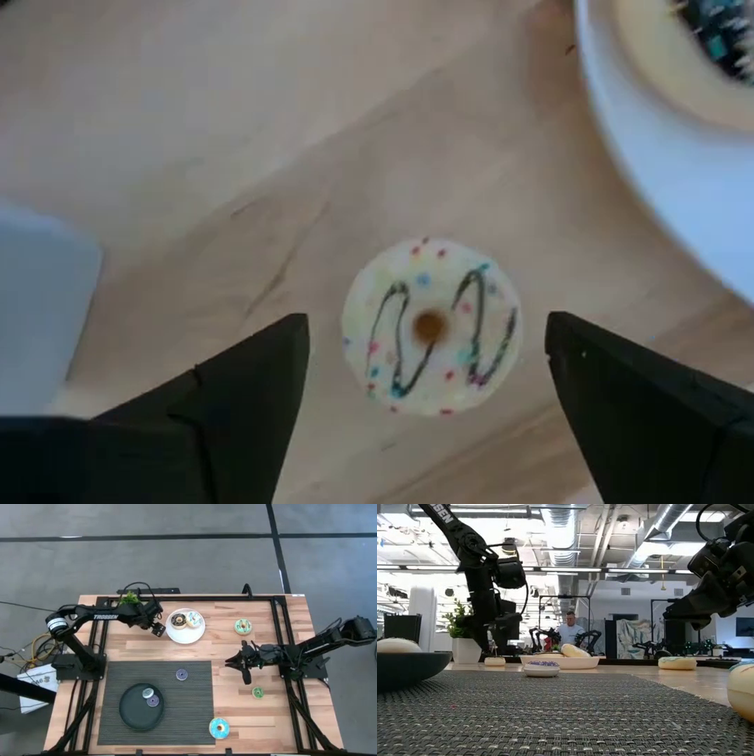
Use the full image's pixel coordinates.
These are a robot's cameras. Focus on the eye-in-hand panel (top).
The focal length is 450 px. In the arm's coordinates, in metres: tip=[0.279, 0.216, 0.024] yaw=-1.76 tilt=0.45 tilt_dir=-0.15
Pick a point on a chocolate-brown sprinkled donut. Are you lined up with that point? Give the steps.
Chocolate-brown sprinkled donut: at (742, 51)
Going straight down, the gripper lands at: (429, 334)
Offset right in the picture ≈ 0.071 m
Offset up in the picture ≈ 0.065 m
Picture right, in the arm's axes = (cos(yaw), sin(yaw)) = (cos(-1.76), sin(-1.76)) = (-0.188, -0.982)
Picture up, in the arm's axes = (-sin(yaw), cos(yaw)) = (0.982, -0.188)
Move = offset right × picture right + offset up × picture up = 0.071 × (-0.188, -0.982) + 0.065 × (0.982, -0.188) = (0.050, -0.082) m
Goal = tip + move = (0.279, 0.216) + (0.050, -0.082) = (0.329, 0.134) m
Length of the move = √(0.050² + (-0.082)²) = 0.096 m
Lined up (within 0.02 m)? 0.096 ≥ 0.02, so no
